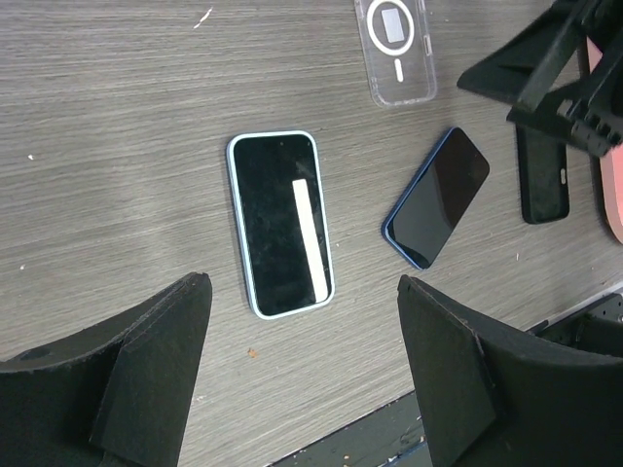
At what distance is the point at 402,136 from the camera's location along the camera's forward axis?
14.87 inches

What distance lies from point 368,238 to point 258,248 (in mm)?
113

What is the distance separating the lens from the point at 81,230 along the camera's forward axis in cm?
26.3

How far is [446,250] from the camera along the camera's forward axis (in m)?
0.410

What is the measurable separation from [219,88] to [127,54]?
2.65 inches

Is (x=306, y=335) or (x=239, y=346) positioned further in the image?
(x=306, y=335)

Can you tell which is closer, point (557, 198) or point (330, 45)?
point (330, 45)

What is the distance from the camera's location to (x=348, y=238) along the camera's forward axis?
35.7 cm

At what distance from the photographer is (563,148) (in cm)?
48.1

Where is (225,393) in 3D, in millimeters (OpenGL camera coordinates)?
(-71, -130, -312)

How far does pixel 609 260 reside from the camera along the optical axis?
1.800 feet

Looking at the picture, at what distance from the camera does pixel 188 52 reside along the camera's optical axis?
11.35 inches

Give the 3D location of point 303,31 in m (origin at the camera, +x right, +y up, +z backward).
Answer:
(-0.008, 0.176, -0.328)

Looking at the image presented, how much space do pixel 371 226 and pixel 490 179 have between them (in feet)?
0.560

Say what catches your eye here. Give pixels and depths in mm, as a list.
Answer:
- black phone case (543, 175): 467 mm
- light-blue-rimmed phone (281, 225): 315 mm

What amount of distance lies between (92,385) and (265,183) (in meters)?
0.250

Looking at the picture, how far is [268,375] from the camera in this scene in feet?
1.074

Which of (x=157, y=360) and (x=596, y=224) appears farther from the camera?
(x=596, y=224)
